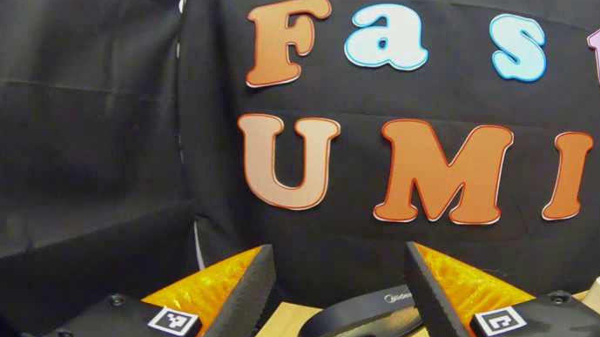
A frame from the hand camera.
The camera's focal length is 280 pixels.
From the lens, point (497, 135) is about 0.544 m away.
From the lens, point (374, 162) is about 0.646 m away.
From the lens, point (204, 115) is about 0.792 m away.
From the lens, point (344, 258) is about 0.711 m away.
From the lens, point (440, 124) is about 0.585 m away.
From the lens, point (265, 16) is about 0.686 m away.
